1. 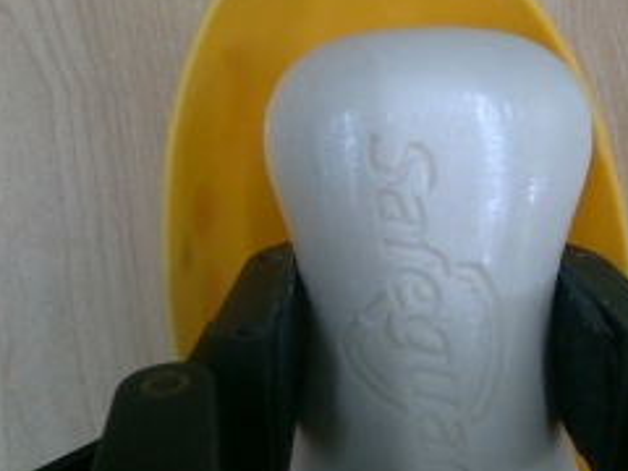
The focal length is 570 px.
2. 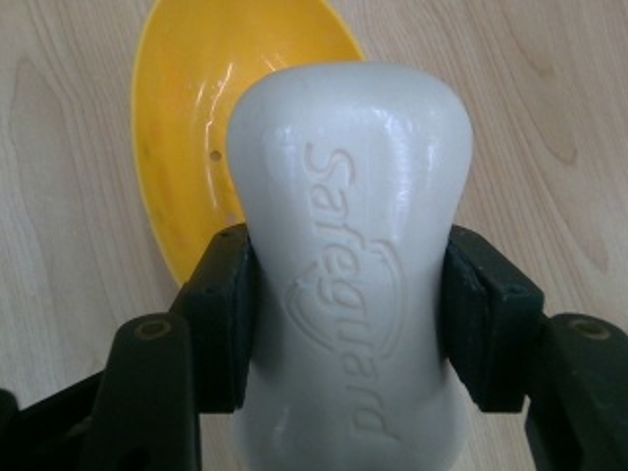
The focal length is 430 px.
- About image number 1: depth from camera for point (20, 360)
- Approximately 5.9 in.
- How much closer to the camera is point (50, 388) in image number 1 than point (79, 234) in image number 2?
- 0.9 in.
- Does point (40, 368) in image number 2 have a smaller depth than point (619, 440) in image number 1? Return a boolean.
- False
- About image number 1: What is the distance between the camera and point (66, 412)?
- Approximately 5.9 in.
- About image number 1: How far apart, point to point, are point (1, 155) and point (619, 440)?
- Approximately 6.0 in.
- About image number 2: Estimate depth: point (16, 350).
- Approximately 6.6 in.
